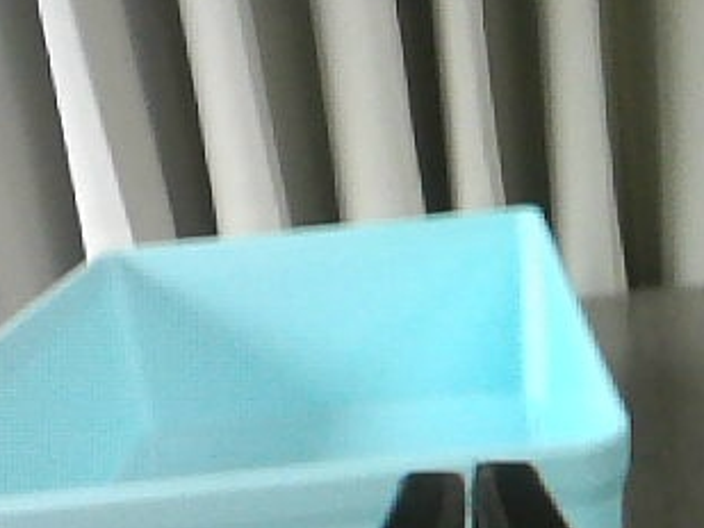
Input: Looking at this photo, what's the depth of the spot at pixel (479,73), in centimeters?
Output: In camera coordinates, the spot at pixel (479,73) has a depth of 74.5 cm.
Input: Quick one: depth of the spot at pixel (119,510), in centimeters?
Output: Along the camera's viewing axis, the spot at pixel (119,510) is 30.9 cm out.
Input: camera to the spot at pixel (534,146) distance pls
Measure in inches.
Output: The range from the camera to the spot at pixel (534,146) is 31.0 in.
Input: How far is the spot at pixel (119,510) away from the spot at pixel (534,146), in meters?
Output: The distance separating the spot at pixel (119,510) and the spot at pixel (534,146) is roughly 0.536 m.
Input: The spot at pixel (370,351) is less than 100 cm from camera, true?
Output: yes
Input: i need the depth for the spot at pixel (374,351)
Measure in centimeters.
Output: From the viewpoint of this photo, the spot at pixel (374,351) is 61.3 cm away.
